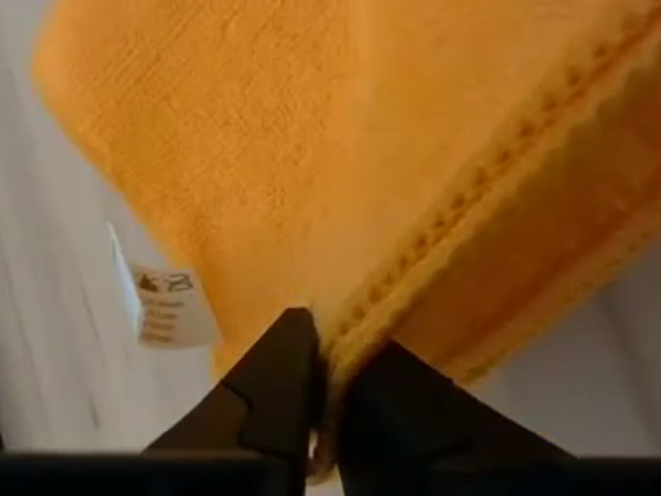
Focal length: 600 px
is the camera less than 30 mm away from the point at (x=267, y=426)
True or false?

False.

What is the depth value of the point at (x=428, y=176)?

The estimated depth of the point at (x=428, y=176) from the camera is 114 mm.

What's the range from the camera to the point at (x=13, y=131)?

The camera sees the point at (x=13, y=131) at a depth of 203 mm.

